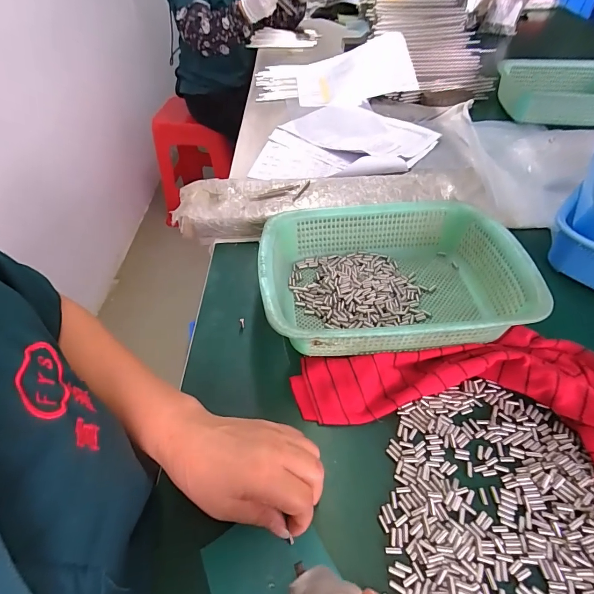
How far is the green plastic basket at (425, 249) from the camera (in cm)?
43.6
